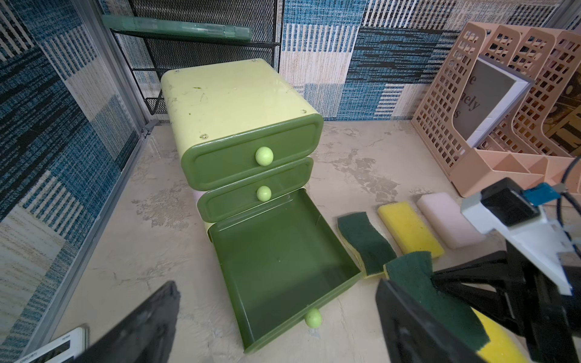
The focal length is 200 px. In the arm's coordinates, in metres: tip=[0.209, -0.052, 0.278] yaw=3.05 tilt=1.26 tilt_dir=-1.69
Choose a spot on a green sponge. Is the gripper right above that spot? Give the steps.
Green sponge: pixel (370, 247)
Where the gripper would land: (268, 359)
Error right in the picture: about 0.179 m
Error up in the picture: about 0.145 m
Picture right, in the arm's axes = (cos(yaw), sin(yaw)) = (cos(3.05), sin(3.05)) = (-0.996, 0.091)
Picture up, in the arm's axes = (-sin(yaw), cos(yaw)) = (-0.091, -0.996)
Move = error right * picture right + error up * picture up = 0.179 * (-0.996, 0.091) + 0.145 * (-0.091, -0.996) = (-0.191, -0.128) m
Goal = tip + move = (0.209, -0.052) + (-0.191, -0.128) = (0.018, -0.180) m
Length of the move = sqrt((-0.191)^2 + (-0.128)^2) = 0.230 m
Lined up (within 0.02 m)? 0.230 >= 0.02, so no
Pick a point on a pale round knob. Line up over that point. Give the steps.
Pale round knob: pixel (265, 155)
Where the gripper would land: (268, 359)
Error right in the picture: about -0.016 m
Error up in the picture: about 0.179 m
Picture right, in the arm's axes = (cos(yaw), sin(yaw)) = (cos(3.05), sin(3.05)) = (-0.996, 0.091)
Picture up, in the arm's axes = (-sin(yaw), cos(yaw)) = (-0.091, -0.996)
Move = error right * picture right + error up * picture up = -0.016 * (-0.996, 0.091) + 0.179 * (-0.091, -0.996) = (0.000, -0.180) m
Goal = tip + move = (0.209, -0.052) + (0.000, -0.180) = (0.209, -0.232) m
Length of the move = sqrt(0.000^2 + (-0.180)^2) = 0.180 m
Lined up already (within 0.02 m)? 0.180 >= 0.02, so no
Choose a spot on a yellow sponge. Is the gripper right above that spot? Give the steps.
Yellow sponge: pixel (410, 232)
Where the gripper would land: (268, 359)
Error right in the picture: about 0.273 m
Error up in the picture: about 0.179 m
Picture right, in the arm's axes = (cos(yaw), sin(yaw)) = (cos(3.05), sin(3.05)) = (-0.996, 0.091)
Picture up, in the arm's axes = (-sin(yaw), cos(yaw)) = (-0.091, -0.996)
Move = error right * picture right + error up * picture up = 0.273 * (-0.996, 0.091) + 0.179 * (-0.091, -0.996) = (-0.288, -0.153) m
Goal = tip + move = (0.209, -0.052) + (-0.288, -0.153) = (-0.079, -0.205) m
Length of the move = sqrt((-0.288)^2 + (-0.153)^2) = 0.326 m
Lined up (within 0.02 m)? 0.326 >= 0.02, so no
